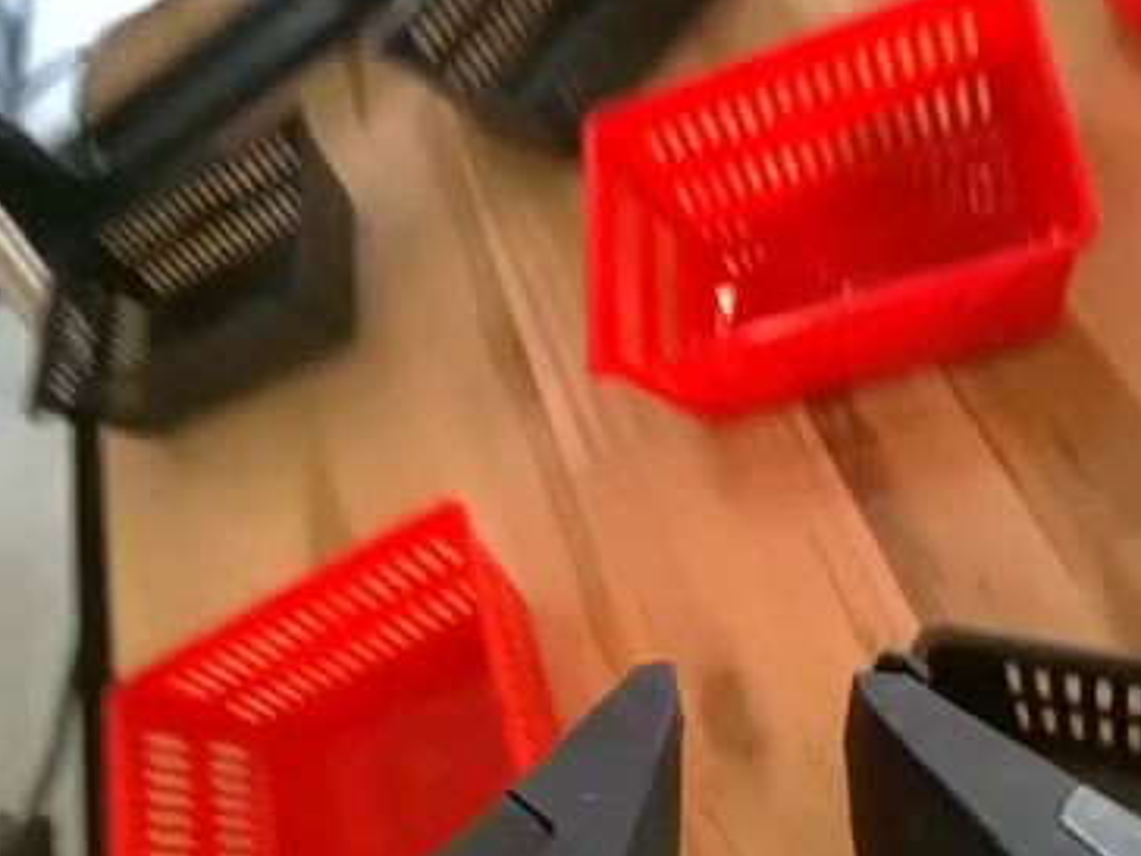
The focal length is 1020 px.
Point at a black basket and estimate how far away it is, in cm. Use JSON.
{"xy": [202, 293], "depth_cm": 51.6}
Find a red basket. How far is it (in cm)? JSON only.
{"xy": [844, 217], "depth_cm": 37.6}
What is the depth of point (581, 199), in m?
0.439
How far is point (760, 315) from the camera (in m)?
0.375
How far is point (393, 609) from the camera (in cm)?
35.5
